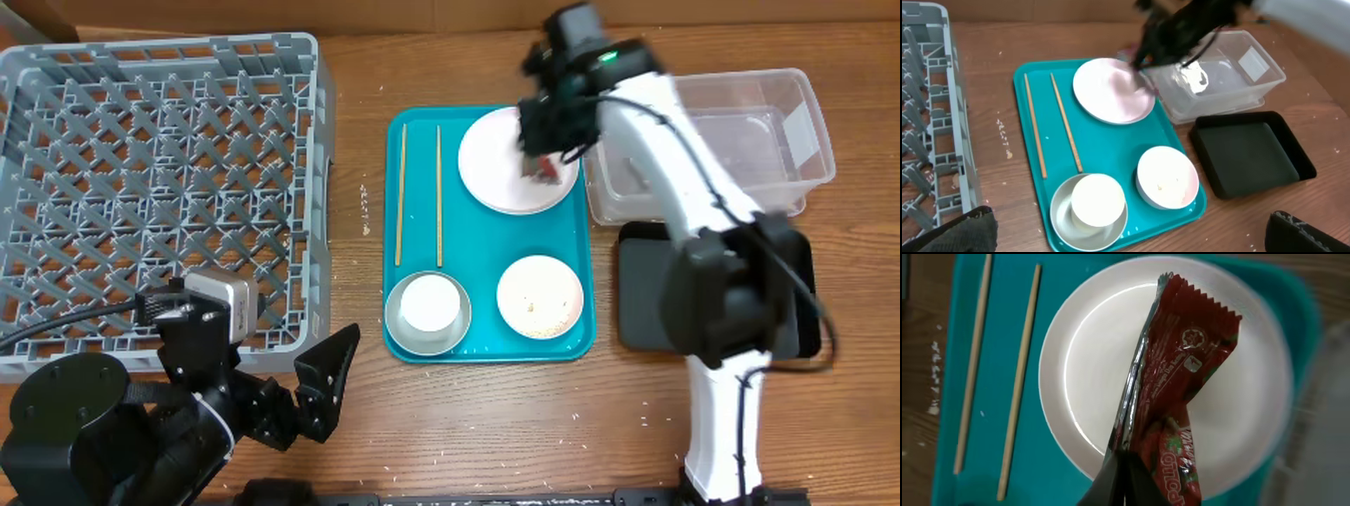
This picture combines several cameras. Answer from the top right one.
the spot at pixel <935, 240> depth from viewpoint (m) ... 0.069
lens-to-spot at pixel <1166, 161> distance (m) ... 0.548
the spot at pixel <1056, 84> z-depth (m) ... 0.609
nearer to lens (the spot at pixel <1194, 137> / the spot at pixel <1019, 199>) ... spot at pixel <1019, 199>
estimated depth of the spot at pixel <1188, 116> (m) ... 0.633
